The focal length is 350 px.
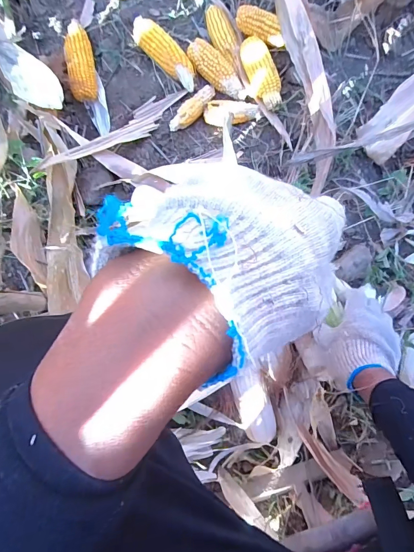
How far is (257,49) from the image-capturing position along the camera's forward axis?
0.638 meters

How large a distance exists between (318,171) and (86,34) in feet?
1.741

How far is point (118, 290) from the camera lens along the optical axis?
118 millimetres

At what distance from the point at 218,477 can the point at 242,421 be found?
96 millimetres

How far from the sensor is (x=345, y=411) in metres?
0.600

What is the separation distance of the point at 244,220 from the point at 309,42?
55.5 centimetres

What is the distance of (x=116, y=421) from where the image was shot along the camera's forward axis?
110mm

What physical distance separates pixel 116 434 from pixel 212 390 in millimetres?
471

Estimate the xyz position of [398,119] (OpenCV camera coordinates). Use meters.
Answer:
(0.329, -0.268, 0.603)

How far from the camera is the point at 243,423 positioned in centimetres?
56.1

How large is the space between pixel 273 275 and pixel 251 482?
55.7cm

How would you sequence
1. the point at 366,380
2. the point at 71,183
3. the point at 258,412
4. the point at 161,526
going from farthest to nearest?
the point at 71,183
the point at 258,412
the point at 366,380
the point at 161,526

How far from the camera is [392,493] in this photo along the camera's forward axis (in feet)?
1.188

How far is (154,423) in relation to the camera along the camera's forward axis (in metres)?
0.115

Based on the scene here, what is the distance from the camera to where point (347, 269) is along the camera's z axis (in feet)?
1.885

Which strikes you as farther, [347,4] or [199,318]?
[347,4]

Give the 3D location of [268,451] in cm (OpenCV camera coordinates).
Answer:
(10.1, 28.8, 57.9)

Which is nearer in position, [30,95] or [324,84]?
[324,84]

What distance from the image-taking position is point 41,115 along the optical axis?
0.632 meters

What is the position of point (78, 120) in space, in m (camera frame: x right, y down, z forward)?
(-0.264, -0.317, 0.718)

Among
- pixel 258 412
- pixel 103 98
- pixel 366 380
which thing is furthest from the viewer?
pixel 103 98

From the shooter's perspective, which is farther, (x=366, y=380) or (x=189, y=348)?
(x=366, y=380)

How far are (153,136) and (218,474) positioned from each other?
23.59 inches
